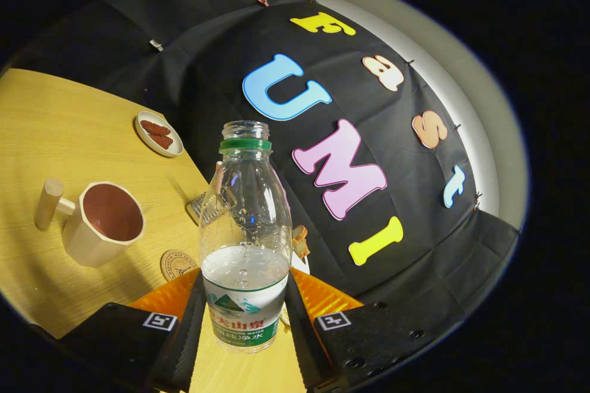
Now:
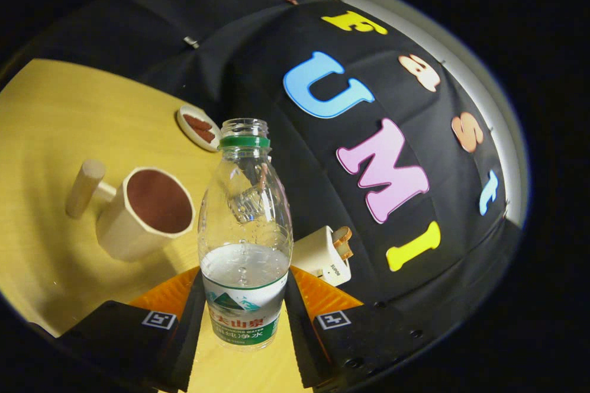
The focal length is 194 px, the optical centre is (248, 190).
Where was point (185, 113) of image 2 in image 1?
[143, 120]
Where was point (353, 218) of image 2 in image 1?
[312, 216]
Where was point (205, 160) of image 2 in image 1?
[163, 166]
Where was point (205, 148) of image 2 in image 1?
[162, 154]
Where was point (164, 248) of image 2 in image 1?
[119, 255]
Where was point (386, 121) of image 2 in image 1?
[342, 122]
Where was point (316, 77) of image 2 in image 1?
[275, 80]
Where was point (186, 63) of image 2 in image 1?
[149, 67]
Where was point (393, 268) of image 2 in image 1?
[358, 263]
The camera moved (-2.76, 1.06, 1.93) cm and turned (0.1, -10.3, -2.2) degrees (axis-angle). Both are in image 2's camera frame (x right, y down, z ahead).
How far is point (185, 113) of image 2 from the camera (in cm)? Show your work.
Same point in image 1: (143, 120)
Lens distortion: too large to triangulate
Depth ≈ 59.9 cm
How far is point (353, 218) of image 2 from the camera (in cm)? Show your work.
Same point in image 1: (312, 216)
Lens distortion: too large to triangulate
Depth ≈ 61.7 cm
